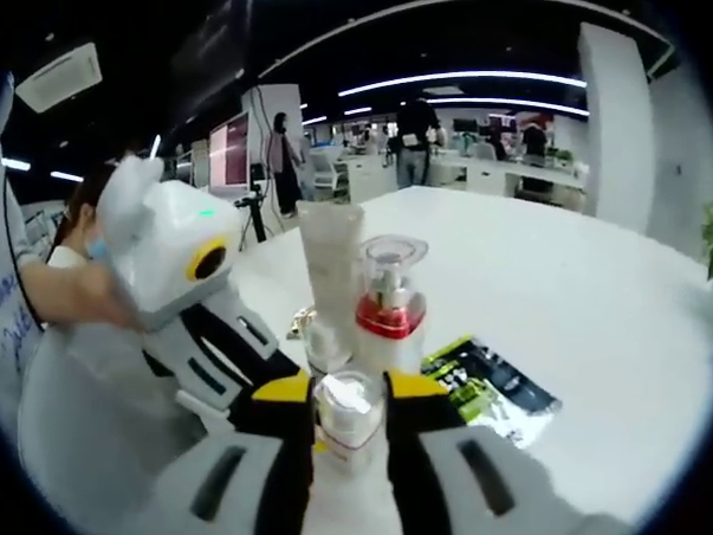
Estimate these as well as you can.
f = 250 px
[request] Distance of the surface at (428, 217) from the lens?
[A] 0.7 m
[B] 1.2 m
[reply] [A]
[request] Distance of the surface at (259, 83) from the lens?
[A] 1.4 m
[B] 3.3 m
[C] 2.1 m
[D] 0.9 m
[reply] [B]
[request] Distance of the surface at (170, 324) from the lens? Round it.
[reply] 0.1 m
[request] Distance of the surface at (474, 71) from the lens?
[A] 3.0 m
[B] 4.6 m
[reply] [A]
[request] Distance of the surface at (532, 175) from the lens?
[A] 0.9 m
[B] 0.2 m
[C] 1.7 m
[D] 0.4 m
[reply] [C]
